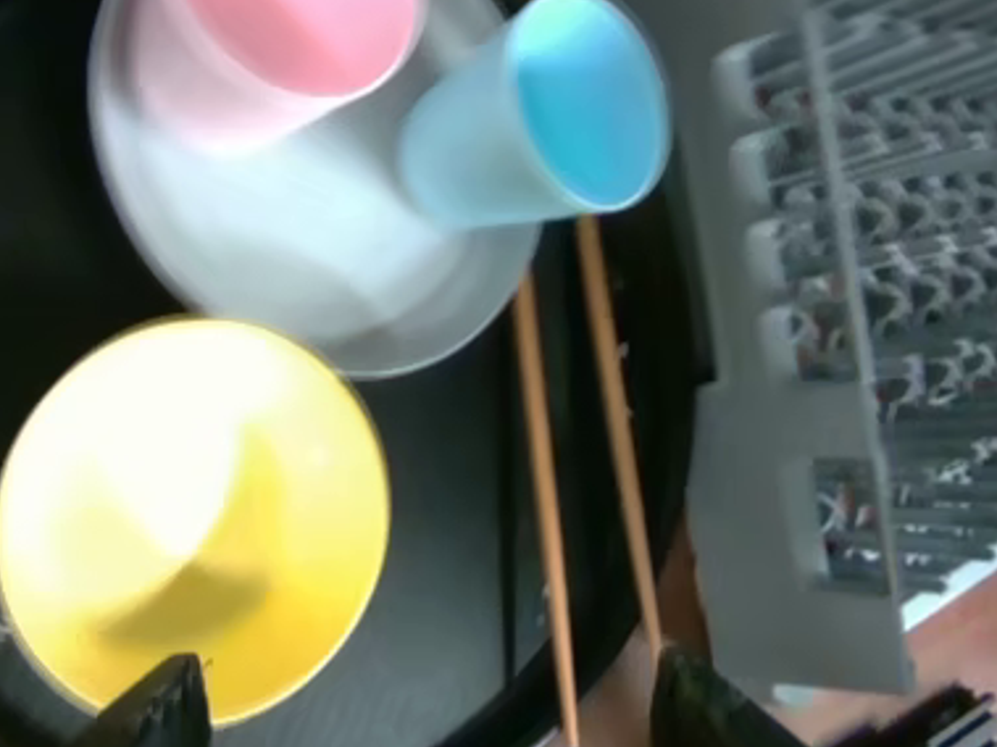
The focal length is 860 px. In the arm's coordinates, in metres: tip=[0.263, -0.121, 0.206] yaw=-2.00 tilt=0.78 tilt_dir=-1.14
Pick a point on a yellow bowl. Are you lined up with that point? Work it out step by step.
Yellow bowl: pixel (190, 493)
Going straight down, the gripper lands at: (73, 554)
Gap right in the picture: about 0.039 m
Gap up in the picture: about 0.019 m
Picture right, in the arm's axes = (cos(yaw), sin(yaw)) = (cos(-2.00), sin(-2.00)) = (-0.416, -0.909)
Picture up, in the arm's axes = (-sin(yaw), cos(yaw)) = (0.909, -0.416)
Move = gap right * picture right + gap up * picture up = 0.039 * (-0.416, -0.909) + 0.019 * (0.909, -0.416) = (0.001, -0.043) m
Target = tip + move = (0.263, -0.121) + (0.001, -0.043) = (0.264, -0.164) m
Distance to move = sqrt(0.001^2 + (-0.043)^2) = 0.043 m
Lined up (within 0.02 m)? 0.043 >= 0.02, so no
